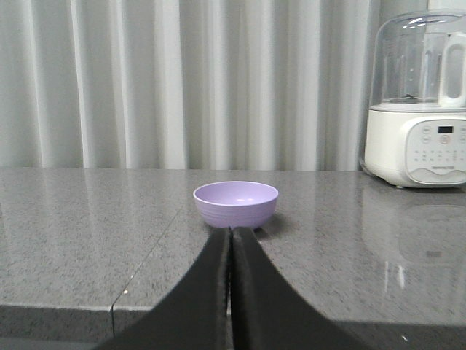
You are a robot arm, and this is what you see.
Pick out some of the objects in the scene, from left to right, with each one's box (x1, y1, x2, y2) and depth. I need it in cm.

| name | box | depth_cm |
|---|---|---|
| white curtain | [0, 0, 380, 171] | 93.5 |
| purple bowl | [193, 181, 279, 228] | 60.7 |
| white blender | [362, 10, 466, 187] | 71.7 |

